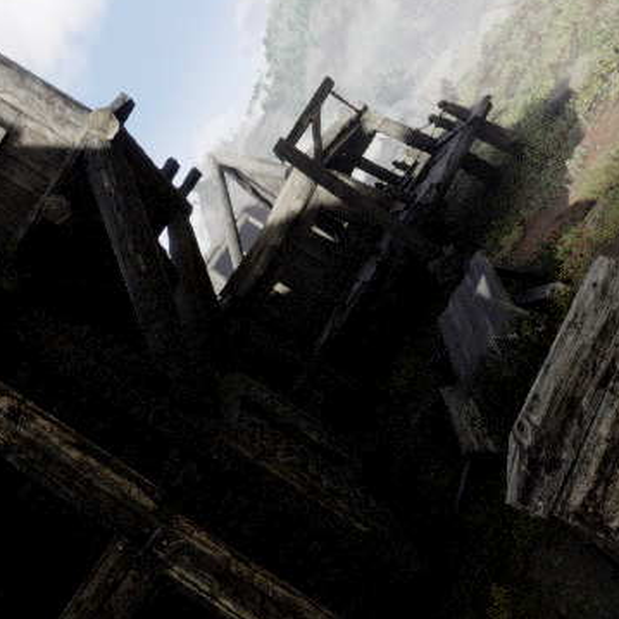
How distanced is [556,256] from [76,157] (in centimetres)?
661

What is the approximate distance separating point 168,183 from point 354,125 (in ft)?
32.6

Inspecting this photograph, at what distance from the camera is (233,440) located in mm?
5783

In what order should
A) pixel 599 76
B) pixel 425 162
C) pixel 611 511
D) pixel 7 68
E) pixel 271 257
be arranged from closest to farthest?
1. pixel 611 511
2. pixel 7 68
3. pixel 599 76
4. pixel 271 257
5. pixel 425 162

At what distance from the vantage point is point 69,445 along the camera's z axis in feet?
11.8

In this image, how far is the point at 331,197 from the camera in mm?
16519

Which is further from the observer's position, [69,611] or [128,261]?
[128,261]

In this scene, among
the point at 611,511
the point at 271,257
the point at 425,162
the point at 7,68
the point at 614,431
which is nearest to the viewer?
the point at 611,511

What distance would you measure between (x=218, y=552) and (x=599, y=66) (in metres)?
12.8

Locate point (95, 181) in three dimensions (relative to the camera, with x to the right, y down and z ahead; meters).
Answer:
(-2.29, -1.34, 5.82)

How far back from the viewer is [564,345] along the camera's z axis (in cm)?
319

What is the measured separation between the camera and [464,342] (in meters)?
8.46

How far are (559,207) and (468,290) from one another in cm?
280

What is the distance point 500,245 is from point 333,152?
736 cm

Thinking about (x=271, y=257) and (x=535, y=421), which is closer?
(x=535, y=421)

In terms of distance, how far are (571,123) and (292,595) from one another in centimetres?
1213

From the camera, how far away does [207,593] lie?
3439 mm

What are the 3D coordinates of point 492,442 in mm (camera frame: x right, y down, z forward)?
(1987, 1499, 6293)

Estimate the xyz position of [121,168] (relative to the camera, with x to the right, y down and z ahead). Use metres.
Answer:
(-2.01, -1.47, 5.83)

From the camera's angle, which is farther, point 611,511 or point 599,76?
point 599,76

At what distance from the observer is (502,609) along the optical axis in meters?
4.15

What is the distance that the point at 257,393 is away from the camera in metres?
10.00

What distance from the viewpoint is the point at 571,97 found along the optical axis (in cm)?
1294
